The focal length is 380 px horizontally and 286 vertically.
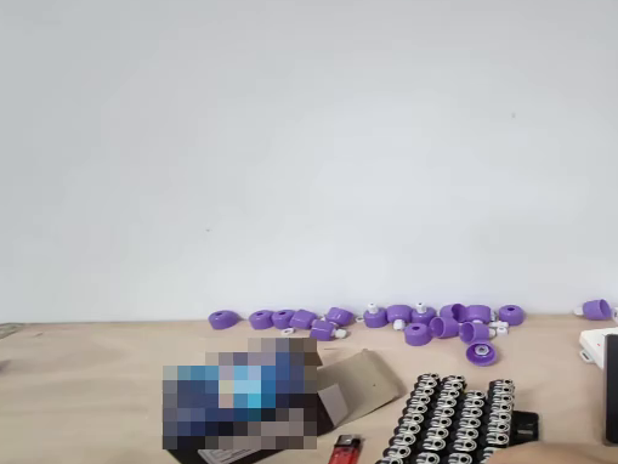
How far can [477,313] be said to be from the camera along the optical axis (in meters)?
0.49

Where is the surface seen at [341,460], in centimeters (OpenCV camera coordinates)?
(2.5, 28.3, 33.4)

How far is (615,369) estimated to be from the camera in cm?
29.9

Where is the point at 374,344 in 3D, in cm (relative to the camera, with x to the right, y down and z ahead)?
(8.8, 21.1, 52.0)

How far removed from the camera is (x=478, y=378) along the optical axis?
38.4 cm

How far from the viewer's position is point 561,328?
0.44 metres

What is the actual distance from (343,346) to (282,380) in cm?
15.4

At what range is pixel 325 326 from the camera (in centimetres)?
56.3

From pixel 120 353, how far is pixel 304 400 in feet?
1.34

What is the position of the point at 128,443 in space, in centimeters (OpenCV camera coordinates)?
(-18.5, 30.1, 46.1)

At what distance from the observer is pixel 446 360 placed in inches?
17.45

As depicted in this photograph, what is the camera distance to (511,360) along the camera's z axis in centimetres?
40.1

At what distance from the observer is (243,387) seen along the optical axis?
391mm

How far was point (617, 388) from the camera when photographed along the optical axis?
280 mm
